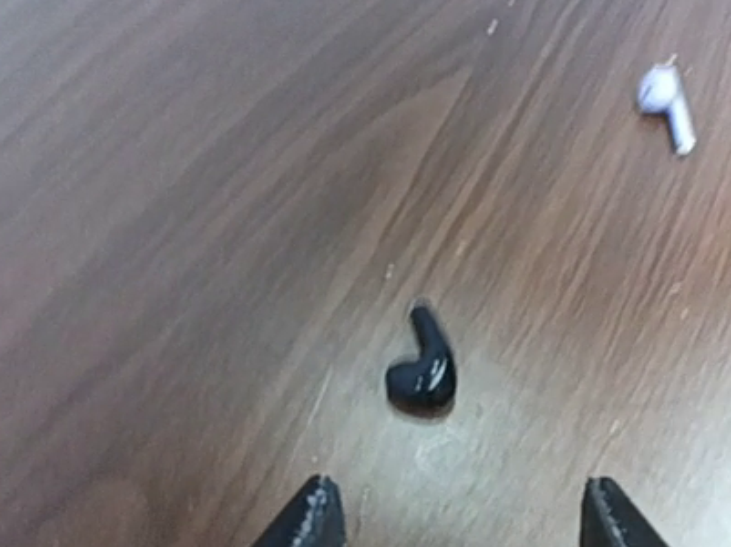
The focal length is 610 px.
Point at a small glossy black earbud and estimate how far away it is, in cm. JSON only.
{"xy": [422, 385], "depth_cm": 15.2}
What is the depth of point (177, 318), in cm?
16.6
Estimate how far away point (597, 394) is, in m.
0.160
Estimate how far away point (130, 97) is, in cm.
21.7
